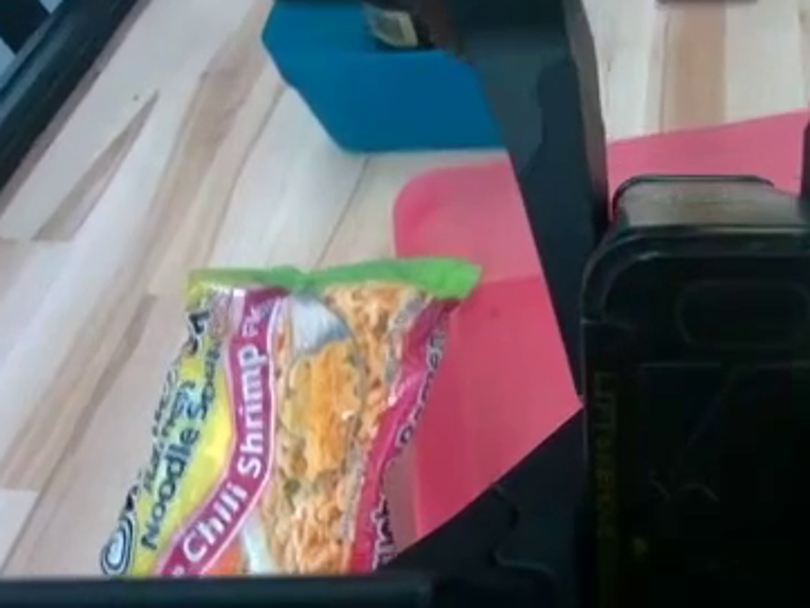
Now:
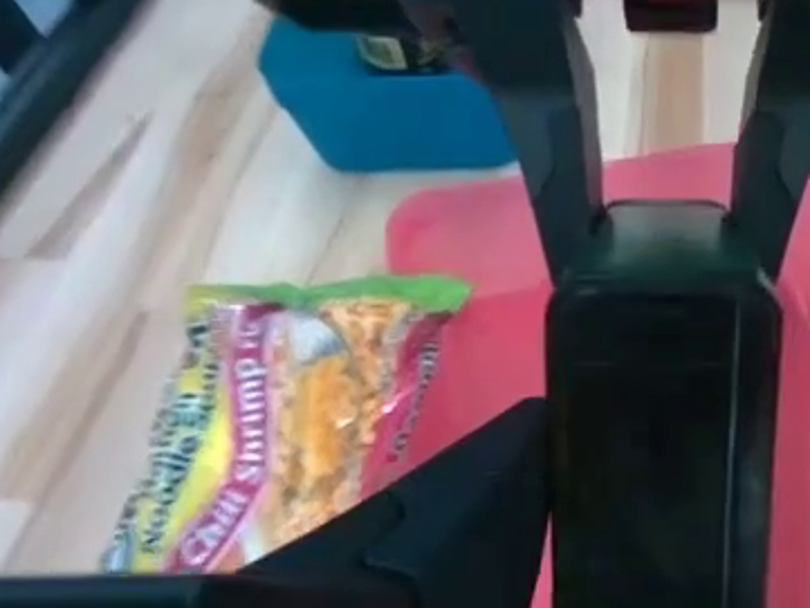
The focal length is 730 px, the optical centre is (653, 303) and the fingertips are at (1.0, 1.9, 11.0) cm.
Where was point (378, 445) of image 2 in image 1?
[382, 437]
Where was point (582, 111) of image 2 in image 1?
[578, 67]
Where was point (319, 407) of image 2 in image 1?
[322, 397]
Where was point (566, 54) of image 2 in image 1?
out of view
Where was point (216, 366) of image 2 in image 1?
[217, 354]
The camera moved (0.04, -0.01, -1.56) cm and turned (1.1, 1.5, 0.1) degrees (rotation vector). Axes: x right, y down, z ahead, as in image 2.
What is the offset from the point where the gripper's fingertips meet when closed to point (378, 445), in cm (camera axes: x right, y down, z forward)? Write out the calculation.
In image 1: (382, 437)
Lens distortion: small
With the camera's turn undone = (382, 437) rotated by (-1.1, -1.5, -0.1) degrees = (359, 453)
Disparity in x = 359 - 378 = -19 px
Pixels from centre = 359 - 653 = -294 px
Depth = (focal length · move right - pixels from centre · move ahead) / disparity = (730 · 0.04 - (-294) · (-1.56)) / (-19) = (29.2 - 458.64) / (-19) = -429.44 / (-19) = 22.6 cm
Right of the camera = (x - centre x) · depth / focal length = (378 - 653) · 22.6 / 730 = -8.5 cm
Down from the camera = (y - centre y) · depth / focal length = (445 - 303) · 22.6 / 730 = 4.4 cm
From the fingertips = (right, down, depth) - fingertips = (-8.5, 4.4, 22.6) - (1.0, 1.9, 11.0) = (-9.5, 2.5, 11.6) cm
Would closing now pinch that exact spot? no
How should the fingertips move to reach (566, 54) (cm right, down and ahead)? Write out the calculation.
In image 1: out of view, so can't triangulate
Depth by eye ≈ 12.9 cm
Right of the camera = (x - centre x) · depth / focal length = (566 - 653) · 12.9 / 730 = -1.5 cm
Down from the camera = (y - centre y) · depth / focal length = (54 - 303) · 12.9 / 730 = -4.4 cm
From the fingertips = (right, down, depth) - fingertips = (-1.5, -4.4, 12.9) - (1.0, 1.9, 11.0) = (-2.5, -6.3, 1.9) cm
Would closing now pinch that exact spot? no
